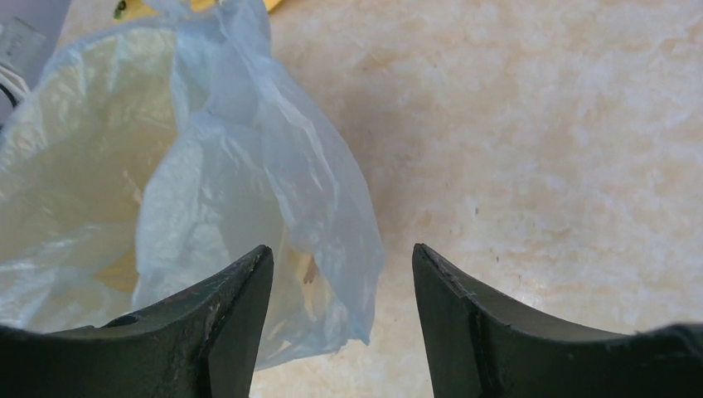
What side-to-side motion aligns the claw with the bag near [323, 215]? 0.4 inches left
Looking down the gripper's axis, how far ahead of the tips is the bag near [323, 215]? 1.4 inches
